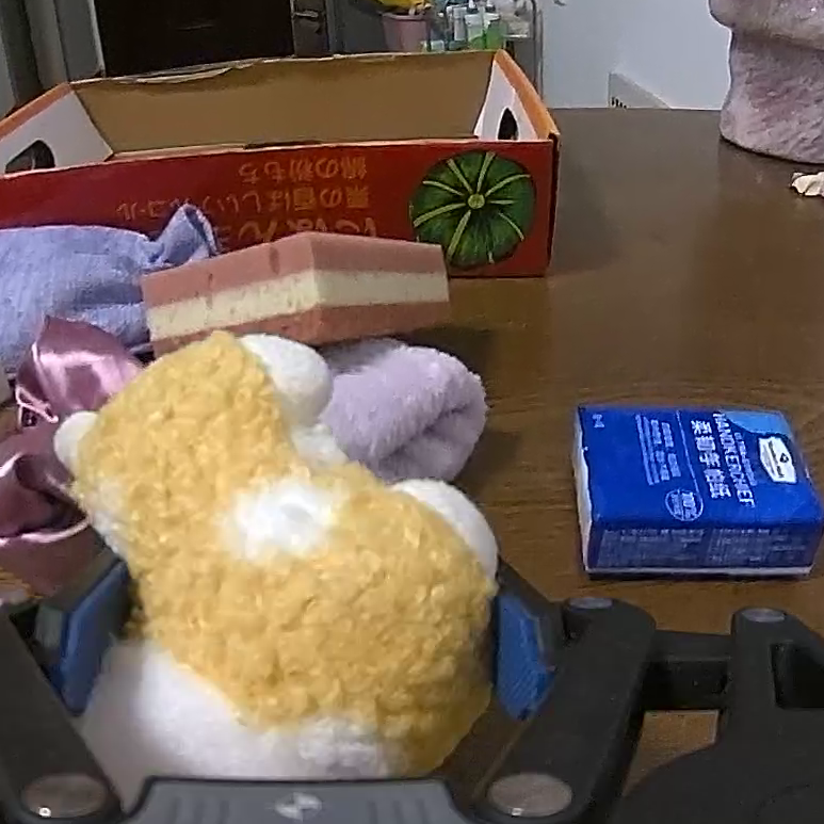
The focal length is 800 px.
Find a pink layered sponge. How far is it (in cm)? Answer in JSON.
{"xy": [300, 295], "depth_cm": 23.0}
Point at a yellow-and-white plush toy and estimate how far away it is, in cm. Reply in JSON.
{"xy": [289, 546], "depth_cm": 11.3}
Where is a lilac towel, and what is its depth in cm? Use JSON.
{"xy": [406, 418], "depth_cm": 23.0}
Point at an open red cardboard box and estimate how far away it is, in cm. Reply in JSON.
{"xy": [236, 221], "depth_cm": 37.3}
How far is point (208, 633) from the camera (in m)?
0.11
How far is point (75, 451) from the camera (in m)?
0.15
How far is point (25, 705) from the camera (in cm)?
7.1
